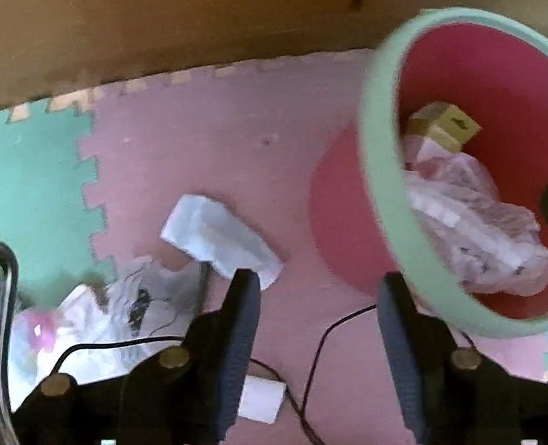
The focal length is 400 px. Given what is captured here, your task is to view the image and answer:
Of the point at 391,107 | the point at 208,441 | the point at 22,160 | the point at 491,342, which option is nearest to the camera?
the point at 208,441

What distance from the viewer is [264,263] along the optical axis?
41.9cm

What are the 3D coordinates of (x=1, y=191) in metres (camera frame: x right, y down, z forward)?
(-0.325, -0.026, 0.398)

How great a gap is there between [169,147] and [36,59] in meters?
0.187

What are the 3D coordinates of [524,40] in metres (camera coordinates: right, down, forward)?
(0.199, -0.143, 0.253)

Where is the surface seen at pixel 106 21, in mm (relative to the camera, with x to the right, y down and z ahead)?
(-136, -152, 269)

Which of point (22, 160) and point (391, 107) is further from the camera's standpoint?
point (22, 160)

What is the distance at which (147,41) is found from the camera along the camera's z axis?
315mm

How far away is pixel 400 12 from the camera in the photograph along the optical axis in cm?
35.2

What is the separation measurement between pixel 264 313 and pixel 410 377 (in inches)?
13.99

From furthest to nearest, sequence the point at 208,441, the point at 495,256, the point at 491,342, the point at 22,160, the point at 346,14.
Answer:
the point at 491,342, the point at 22,160, the point at 346,14, the point at 495,256, the point at 208,441

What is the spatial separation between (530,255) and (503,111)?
0.160 m

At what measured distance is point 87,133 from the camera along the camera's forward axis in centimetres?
42.6

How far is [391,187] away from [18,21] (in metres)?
0.285

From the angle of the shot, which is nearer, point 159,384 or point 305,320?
point 159,384

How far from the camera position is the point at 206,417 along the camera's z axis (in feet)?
0.248

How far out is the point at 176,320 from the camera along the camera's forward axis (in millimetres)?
389

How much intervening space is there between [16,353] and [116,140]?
260mm

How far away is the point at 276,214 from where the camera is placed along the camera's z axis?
44.9cm

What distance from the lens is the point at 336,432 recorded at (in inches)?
16.68

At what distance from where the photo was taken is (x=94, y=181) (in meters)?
0.420

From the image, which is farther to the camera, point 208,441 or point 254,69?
point 254,69

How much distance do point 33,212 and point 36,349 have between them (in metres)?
0.154
